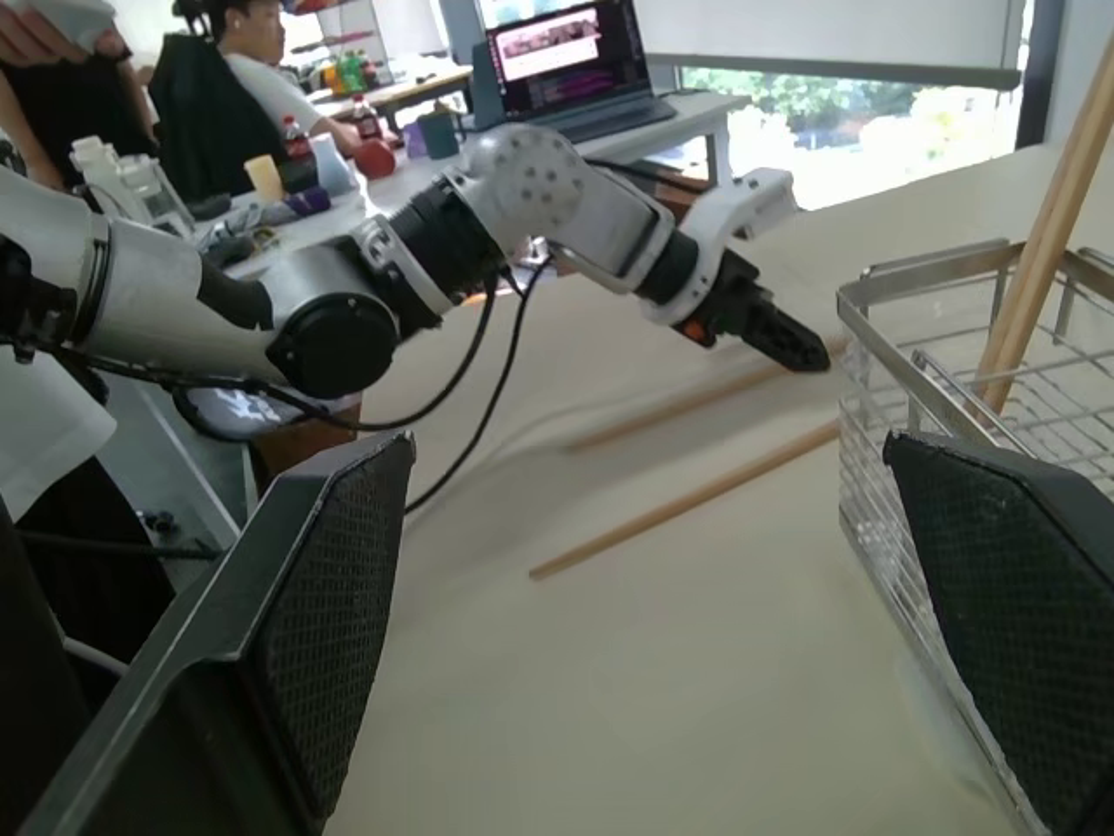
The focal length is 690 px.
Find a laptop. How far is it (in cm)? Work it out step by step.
Position in the image: (570, 65)
Edges: (500, 94), (644, 56)
Apparent size = sqrt((644 - 500)**2 + (94 - 56)**2) = 149 px
Real size ~ 25.8 cm
Depth = focal length * real size / apparent size = 690 * 25.8 / 149 = 119.5 cm
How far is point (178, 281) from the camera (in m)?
0.317
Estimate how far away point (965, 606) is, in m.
0.082
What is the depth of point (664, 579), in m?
0.357
